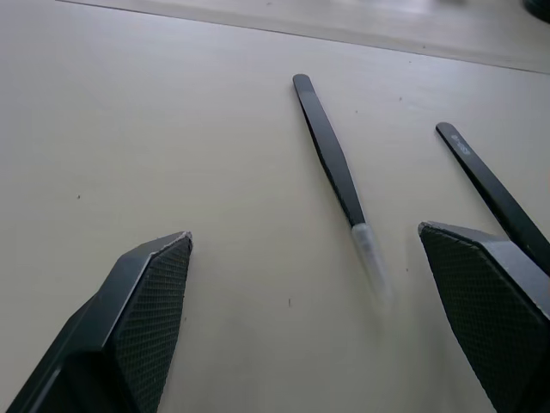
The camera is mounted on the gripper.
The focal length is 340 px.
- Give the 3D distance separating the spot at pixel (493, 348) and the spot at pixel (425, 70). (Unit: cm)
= 13.6
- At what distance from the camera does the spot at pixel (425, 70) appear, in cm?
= 16.2
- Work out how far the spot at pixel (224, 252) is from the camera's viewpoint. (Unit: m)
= 0.101
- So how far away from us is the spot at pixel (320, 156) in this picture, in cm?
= 12.4
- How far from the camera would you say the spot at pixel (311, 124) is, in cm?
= 13.2
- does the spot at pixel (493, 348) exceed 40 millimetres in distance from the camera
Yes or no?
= yes
